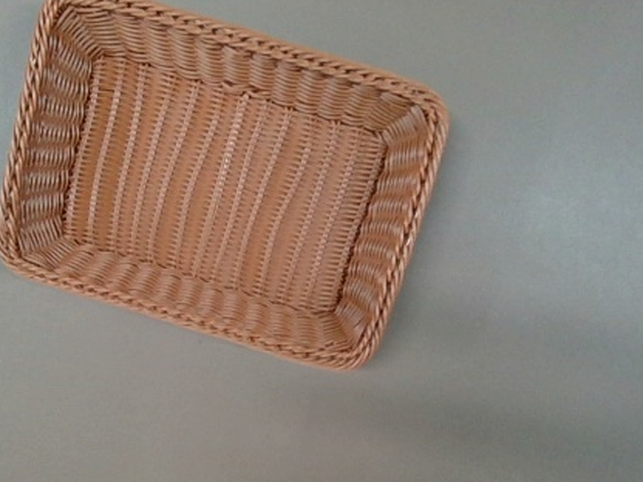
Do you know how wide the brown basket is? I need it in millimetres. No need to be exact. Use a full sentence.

Side to side, the width of the brown basket is about 244 mm.

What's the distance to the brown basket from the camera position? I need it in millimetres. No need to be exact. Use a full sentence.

The camera is separated from the brown basket by 551 mm.

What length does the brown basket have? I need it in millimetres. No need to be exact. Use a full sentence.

The longest side of the brown basket is approximately 343 mm.

